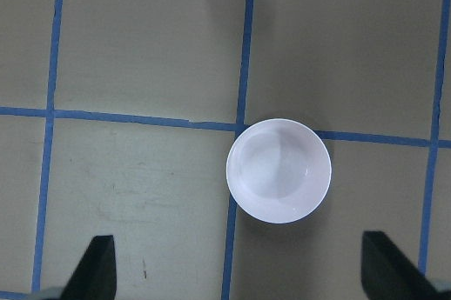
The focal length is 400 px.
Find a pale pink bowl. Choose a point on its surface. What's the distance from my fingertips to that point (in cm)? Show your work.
Where the fingertips would meet: pixel (235, 241), depth ≈ 16.0 cm
Pale pink bowl: pixel (279, 170), depth ≈ 49.7 cm
Ahead = object depth − fingertip depth = 49.7 − 16.0 = 33.7 cm
Right of the fingertips ≈ 7.9 cm
Down from the fingertips ≈ 3.5 cm
Straight-line distance = √(ahead² + right² + down²) = √(33.7² + 7.9² + 3.5²) = 34.8 cm
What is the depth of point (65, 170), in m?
0.51
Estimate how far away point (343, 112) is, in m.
0.50
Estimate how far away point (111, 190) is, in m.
0.51
